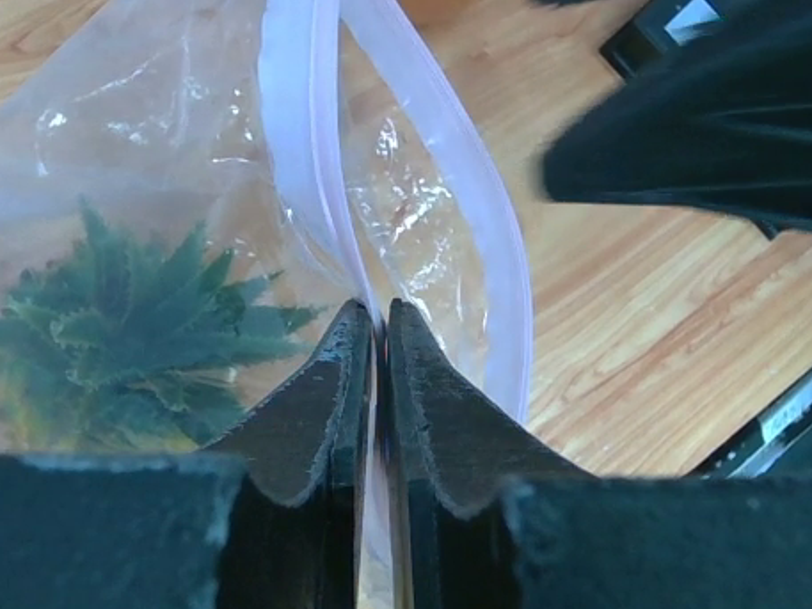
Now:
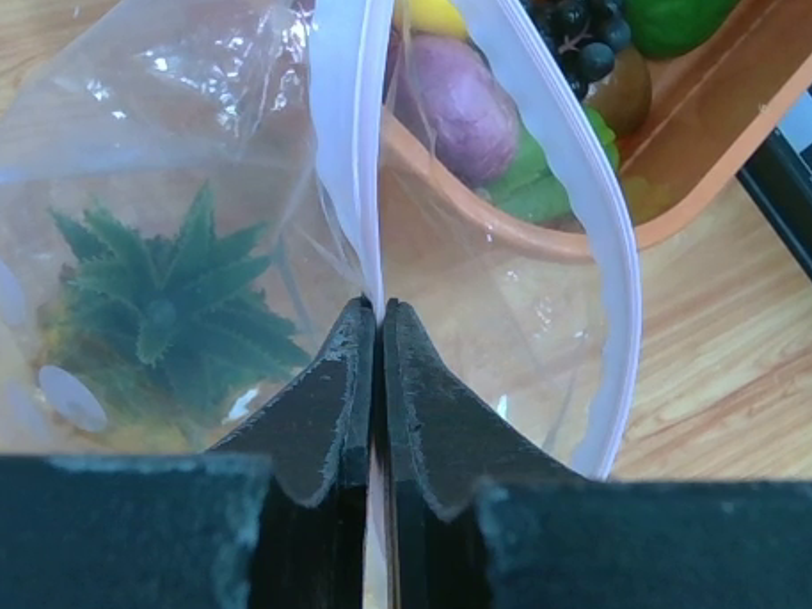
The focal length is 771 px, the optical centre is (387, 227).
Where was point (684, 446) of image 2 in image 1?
[626, 396]
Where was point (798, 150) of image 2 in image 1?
hidden
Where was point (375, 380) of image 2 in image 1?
on the gripper
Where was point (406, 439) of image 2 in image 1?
on the gripper
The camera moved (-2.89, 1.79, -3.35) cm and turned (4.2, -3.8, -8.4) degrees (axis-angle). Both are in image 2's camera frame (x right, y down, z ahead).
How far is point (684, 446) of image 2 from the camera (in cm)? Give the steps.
Match in image 1: (626, 396)
Lens distortion: small
With the camera's turn undone = (626, 396) rotated by (-4.2, 3.8, 8.4) degrees = (656, 499)
Parallax in y = 499 − 446 = 53 px
Pixels from centre = 499 − 227 = 272 px
Depth = (focal length × move down − pixels from centre × move ahead) / parallax = (771 × 1.79 − 272 × (-3.35)) / 53 = (1380.09 − (-911.2)) / 53 = 2291.29 / 53 = 43.2 cm
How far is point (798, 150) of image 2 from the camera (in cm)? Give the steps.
Match in image 1: hidden, so can't triangulate
Depth ≈ 46.3 cm
